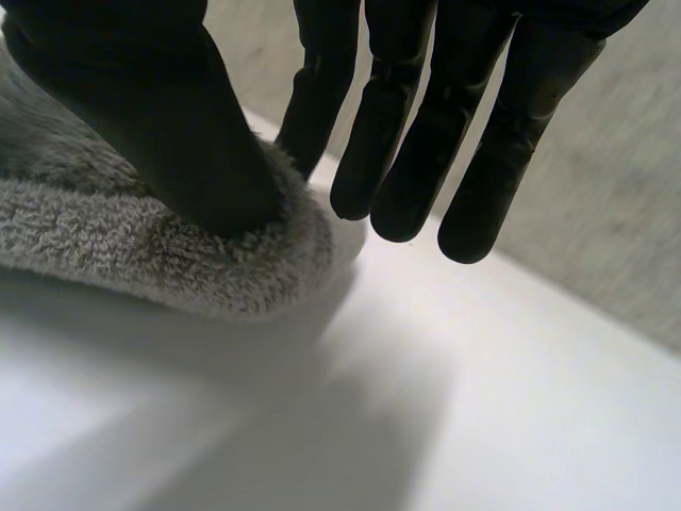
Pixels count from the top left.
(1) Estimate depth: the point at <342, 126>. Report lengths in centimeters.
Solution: 67.9 centimetres
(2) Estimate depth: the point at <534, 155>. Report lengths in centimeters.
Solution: 56.0 centimetres
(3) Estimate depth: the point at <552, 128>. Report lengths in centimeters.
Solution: 54.5 centimetres
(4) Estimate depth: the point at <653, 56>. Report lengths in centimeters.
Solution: 48.8 centimetres
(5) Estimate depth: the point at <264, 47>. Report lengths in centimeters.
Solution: 71.9 centimetres
